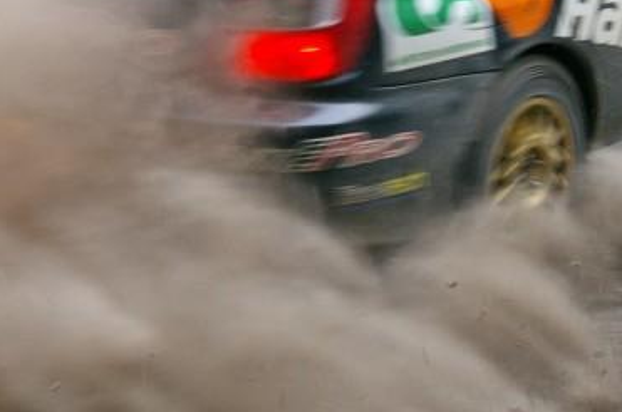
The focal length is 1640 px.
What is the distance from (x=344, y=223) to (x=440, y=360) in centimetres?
50

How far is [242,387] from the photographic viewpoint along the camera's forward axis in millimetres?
4095

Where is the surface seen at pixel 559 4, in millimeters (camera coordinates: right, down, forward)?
(792, -644, 5181)

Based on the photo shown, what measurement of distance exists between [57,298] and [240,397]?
0.51 metres

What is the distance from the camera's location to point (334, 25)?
4.50 m

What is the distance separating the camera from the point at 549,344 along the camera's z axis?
4.57 m

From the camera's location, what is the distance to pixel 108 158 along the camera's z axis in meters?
4.29

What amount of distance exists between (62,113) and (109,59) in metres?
0.22

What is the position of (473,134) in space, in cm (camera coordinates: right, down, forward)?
(49, -21, 492)

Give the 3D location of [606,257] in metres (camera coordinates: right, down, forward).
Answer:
(0.96, 0.17, 5.35)

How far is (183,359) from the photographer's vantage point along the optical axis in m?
4.11

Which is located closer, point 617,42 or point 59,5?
point 59,5

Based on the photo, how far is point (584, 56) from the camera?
17.6ft

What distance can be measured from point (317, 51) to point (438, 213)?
2.19ft

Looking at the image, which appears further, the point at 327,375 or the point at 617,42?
the point at 617,42

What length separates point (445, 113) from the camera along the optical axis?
15.7 ft

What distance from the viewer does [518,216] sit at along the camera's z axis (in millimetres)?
5120

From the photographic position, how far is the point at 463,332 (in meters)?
4.56

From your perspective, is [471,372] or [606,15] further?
[606,15]

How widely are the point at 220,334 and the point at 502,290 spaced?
94 cm

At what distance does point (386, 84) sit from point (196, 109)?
552mm
